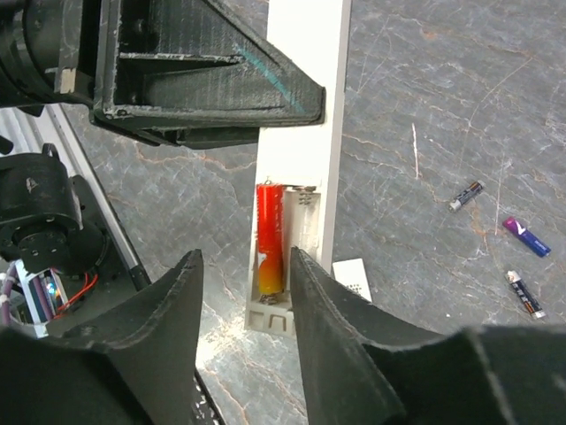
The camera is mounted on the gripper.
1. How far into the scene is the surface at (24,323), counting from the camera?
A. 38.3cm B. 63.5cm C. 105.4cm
A
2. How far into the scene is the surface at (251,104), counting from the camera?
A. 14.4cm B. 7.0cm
A
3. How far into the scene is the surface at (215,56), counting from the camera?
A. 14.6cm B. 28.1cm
A
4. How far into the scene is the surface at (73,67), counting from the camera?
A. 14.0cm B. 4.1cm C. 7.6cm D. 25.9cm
A
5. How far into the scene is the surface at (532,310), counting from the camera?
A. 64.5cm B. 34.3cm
B
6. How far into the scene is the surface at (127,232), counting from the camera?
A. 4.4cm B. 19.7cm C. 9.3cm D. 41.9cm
D
